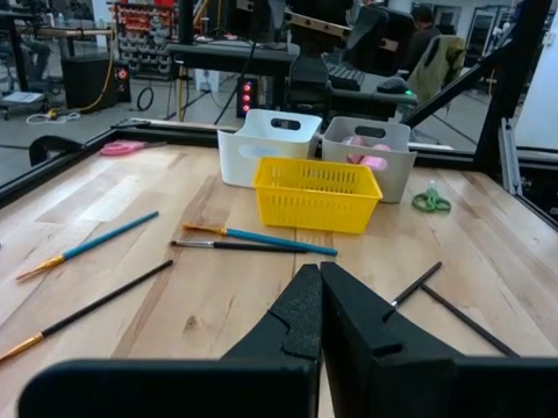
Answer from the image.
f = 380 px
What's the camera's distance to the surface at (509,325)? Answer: around 32.5 centimeters
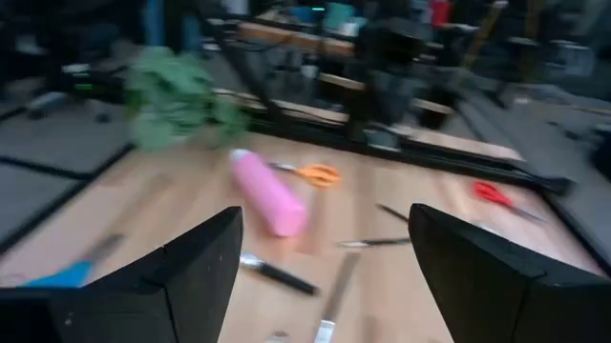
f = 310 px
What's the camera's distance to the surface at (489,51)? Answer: around 437.2 centimeters
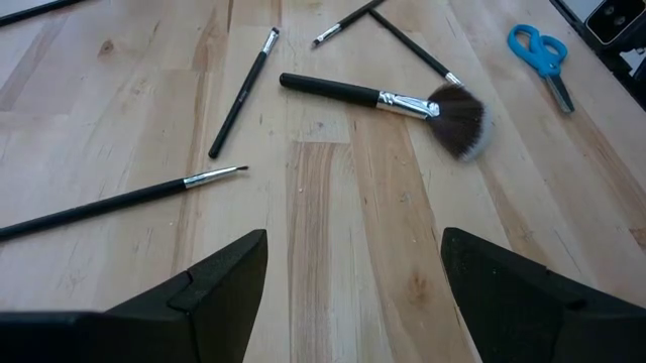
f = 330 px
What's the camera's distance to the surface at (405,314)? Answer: around 15.7 centimeters
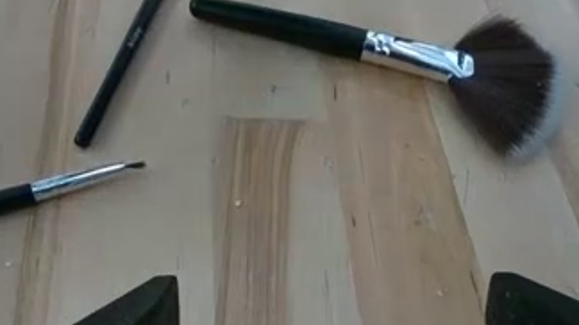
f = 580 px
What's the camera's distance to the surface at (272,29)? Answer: around 23.2 centimeters
